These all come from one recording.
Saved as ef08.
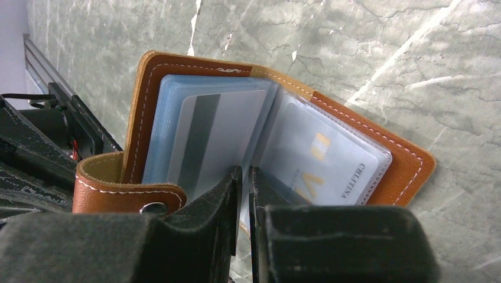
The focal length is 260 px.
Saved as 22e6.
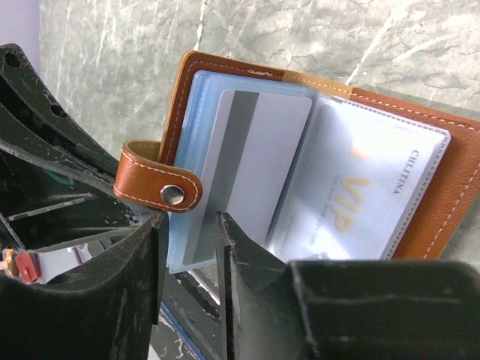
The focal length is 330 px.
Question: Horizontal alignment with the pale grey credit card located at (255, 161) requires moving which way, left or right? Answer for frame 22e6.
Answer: right

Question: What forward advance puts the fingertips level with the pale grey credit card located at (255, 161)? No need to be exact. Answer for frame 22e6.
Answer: ~1 inch

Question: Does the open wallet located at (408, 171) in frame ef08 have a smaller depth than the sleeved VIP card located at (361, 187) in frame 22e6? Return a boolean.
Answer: true

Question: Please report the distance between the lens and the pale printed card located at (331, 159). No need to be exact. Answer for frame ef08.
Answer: ~4 inches

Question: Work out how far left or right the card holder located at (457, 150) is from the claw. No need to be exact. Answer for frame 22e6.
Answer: right: 4 inches

